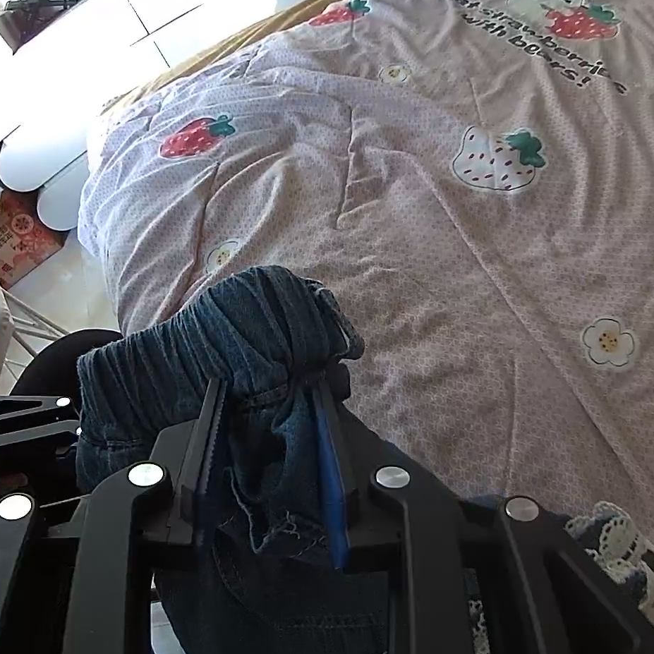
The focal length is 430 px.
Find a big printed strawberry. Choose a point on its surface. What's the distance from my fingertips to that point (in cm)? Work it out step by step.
Where the fingertips would meet: at (272, 406), depth ~ 12.9 cm
Big printed strawberry: at (200, 135), depth ~ 38.9 cm
Ahead = object depth - fingertip depth = 38.9 - 12.9 = 26.0 cm
Right of the fingertips ~ -6.6 cm
Down from the fingertips ~ -17.9 cm
Straight-line distance = sqrt(ahead**2 + right**2 + down**2) = sqrt(26.0**2 + (-6.6)**2 + (-17.9)**2) = 32.2 cm
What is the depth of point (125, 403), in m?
0.131
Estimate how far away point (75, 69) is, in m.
0.991
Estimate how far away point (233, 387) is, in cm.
12.3
